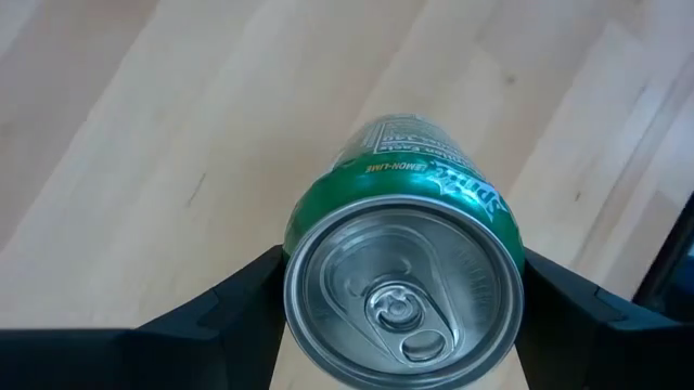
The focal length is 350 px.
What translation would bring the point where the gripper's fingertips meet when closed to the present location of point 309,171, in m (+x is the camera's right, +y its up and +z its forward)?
(-0.038, 0.038, 0.137)

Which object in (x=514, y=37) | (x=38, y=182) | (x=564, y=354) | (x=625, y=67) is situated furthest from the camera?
(x=625, y=67)

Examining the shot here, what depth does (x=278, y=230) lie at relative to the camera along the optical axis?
0.245m

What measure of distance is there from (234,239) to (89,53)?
0.141 metres

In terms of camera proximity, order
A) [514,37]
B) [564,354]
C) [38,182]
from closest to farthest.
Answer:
[564,354]
[38,182]
[514,37]

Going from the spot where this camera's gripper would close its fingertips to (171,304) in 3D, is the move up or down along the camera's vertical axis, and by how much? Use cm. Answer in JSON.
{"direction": "down", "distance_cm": 5.2}

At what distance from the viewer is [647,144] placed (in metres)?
0.323

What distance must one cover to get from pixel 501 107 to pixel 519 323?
23.7cm

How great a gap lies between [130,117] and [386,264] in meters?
0.207

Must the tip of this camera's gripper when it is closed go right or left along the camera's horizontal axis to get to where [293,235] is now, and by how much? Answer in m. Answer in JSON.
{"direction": "left", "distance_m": 0.024}

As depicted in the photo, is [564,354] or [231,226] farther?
[231,226]

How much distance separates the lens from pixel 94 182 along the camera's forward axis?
21.3 centimetres

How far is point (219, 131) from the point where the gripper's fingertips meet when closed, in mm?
165

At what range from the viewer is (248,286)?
0.249 ft

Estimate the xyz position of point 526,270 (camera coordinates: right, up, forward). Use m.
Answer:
(0.043, -0.018, 0.086)

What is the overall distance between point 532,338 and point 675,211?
38.8cm

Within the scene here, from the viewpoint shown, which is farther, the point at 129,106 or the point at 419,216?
the point at 129,106

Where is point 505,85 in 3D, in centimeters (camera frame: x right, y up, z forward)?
(12.4, 9.1, 27.8)

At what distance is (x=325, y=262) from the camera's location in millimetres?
80

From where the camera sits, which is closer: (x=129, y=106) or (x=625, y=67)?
(x=129, y=106)

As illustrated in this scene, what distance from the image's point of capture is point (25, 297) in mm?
211

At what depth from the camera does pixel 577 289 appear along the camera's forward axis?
0.073 meters

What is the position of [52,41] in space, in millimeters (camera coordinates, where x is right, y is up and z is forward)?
(-171, 90, 200)

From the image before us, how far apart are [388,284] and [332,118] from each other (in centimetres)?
18.6

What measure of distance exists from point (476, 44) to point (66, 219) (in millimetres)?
305

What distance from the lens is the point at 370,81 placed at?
0.250m

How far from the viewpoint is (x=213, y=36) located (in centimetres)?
22.1
